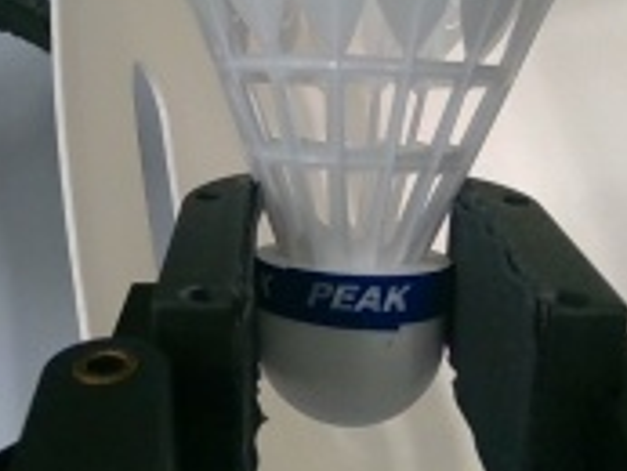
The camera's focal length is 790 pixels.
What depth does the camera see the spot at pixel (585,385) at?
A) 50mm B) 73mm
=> B) 73mm
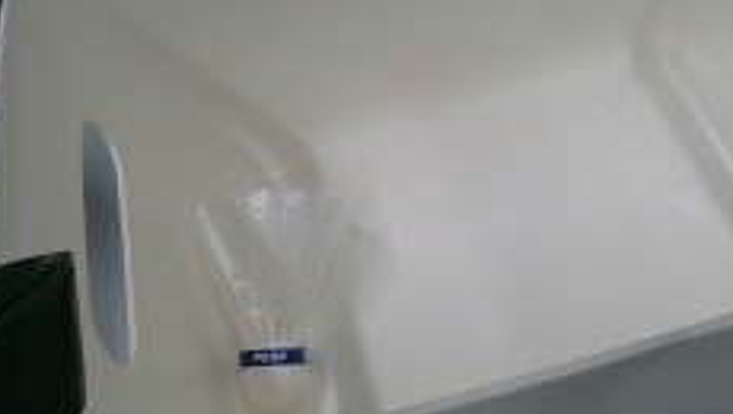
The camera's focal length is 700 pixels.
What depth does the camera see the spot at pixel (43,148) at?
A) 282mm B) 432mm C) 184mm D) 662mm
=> C) 184mm
